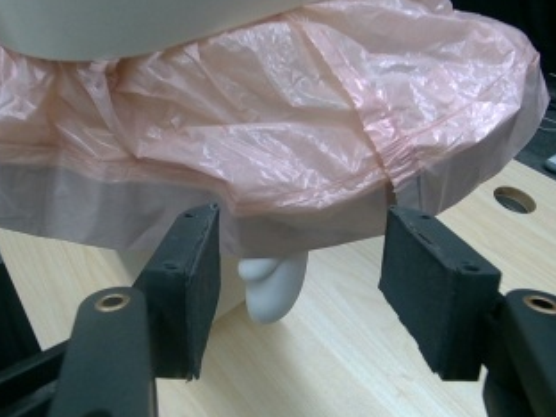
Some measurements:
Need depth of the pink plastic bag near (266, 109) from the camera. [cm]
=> 12.7 cm
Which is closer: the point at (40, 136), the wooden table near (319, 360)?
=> the point at (40, 136)
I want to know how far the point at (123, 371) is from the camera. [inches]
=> 2.0 in
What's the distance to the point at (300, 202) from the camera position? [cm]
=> 11.8 cm
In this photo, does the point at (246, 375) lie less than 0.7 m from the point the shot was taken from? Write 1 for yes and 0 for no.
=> 1
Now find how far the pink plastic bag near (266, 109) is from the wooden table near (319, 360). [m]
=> 0.258 m
